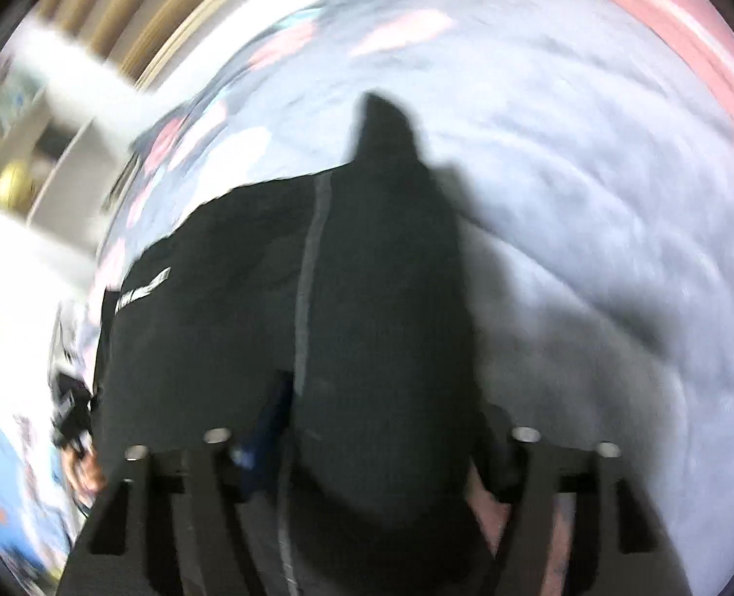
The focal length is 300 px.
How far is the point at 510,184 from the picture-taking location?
12.5 cm

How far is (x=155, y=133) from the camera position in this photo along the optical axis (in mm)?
766

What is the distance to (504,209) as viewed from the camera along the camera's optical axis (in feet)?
0.405

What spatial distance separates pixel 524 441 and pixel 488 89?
7.92 inches

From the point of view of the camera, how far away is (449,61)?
182mm

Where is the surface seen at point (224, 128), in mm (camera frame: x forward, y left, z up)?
(400, 236, 280)

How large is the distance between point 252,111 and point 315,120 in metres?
0.191

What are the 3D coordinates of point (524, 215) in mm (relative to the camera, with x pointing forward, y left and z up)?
(117, -70, 37)

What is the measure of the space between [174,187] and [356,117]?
0.398 m

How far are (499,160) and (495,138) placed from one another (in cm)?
1.8

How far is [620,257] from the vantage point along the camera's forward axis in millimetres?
88

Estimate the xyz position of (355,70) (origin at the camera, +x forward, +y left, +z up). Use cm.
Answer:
(24.9, 1.3, 23.8)

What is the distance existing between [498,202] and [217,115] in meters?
0.578

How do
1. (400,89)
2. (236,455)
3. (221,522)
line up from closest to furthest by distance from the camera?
(221,522)
(236,455)
(400,89)

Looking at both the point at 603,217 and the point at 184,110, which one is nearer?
the point at 603,217

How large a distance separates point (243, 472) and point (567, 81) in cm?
25.4

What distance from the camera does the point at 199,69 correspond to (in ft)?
2.055

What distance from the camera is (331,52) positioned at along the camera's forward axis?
304 mm

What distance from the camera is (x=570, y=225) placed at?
104mm

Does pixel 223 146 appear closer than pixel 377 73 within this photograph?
No

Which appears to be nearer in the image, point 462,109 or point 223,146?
point 462,109

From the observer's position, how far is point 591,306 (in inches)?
3.74

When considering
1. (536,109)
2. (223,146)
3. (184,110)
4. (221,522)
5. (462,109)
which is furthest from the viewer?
(184,110)
